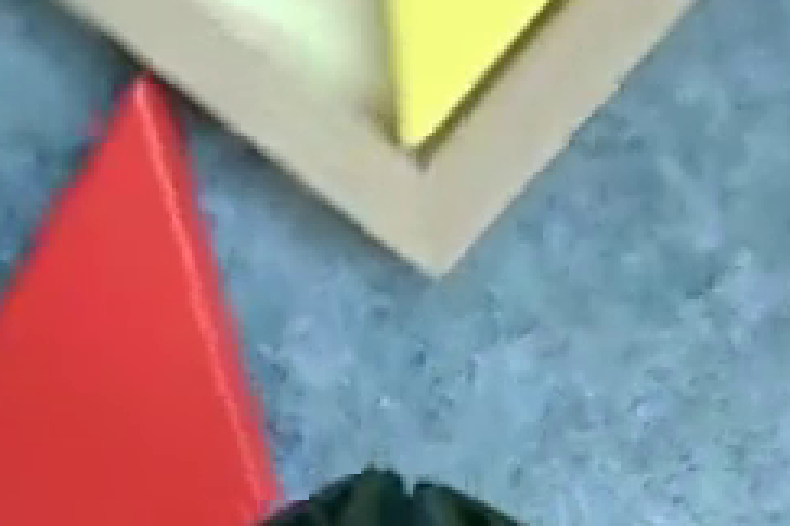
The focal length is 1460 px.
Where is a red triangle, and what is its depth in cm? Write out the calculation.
Pixel: (92, 452)
Opposite edges: (10, 286), (264, 437)
Size in pixels = √((264 − 10)² + (437 − 286)²) = 295 px
True size ≈ 3.5 cm
Depth = focal length × true size ÷ size in pixels = 1460 × 3.5 ÷ 295 = 17.3 cm
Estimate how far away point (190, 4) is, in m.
0.159
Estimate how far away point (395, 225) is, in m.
0.167
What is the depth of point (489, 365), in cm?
18.2
